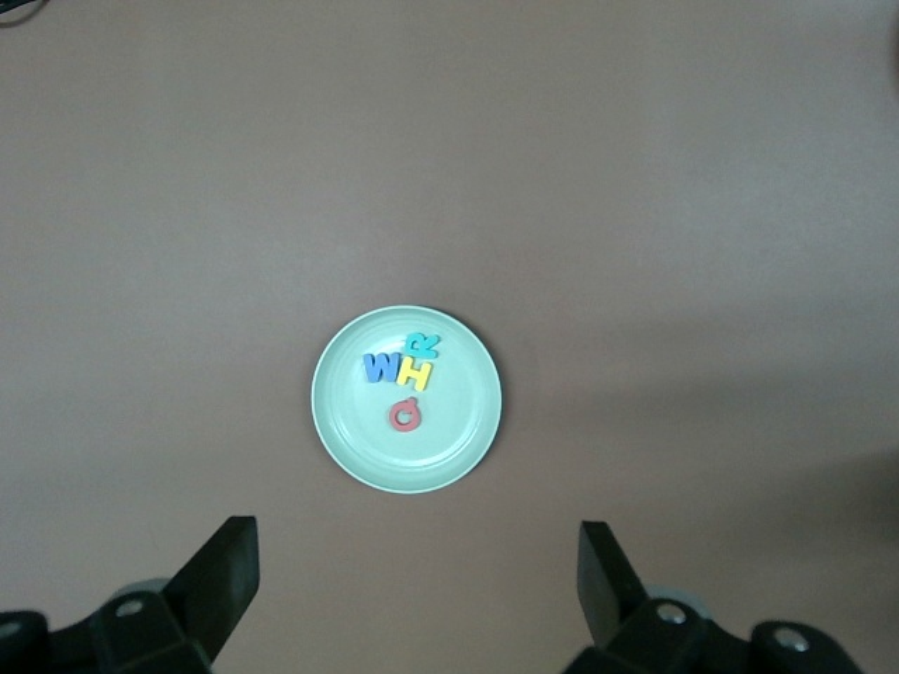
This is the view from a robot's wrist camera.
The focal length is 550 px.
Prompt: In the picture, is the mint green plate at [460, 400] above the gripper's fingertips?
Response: Yes.

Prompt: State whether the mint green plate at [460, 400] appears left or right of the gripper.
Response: Going by the photo, right.

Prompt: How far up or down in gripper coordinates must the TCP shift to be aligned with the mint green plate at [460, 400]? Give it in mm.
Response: It's 38 mm down.

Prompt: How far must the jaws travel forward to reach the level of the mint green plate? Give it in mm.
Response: About 426 mm.

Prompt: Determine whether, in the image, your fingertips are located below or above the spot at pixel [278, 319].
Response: The fingertips appear below the spot at pixel [278, 319] in the image.

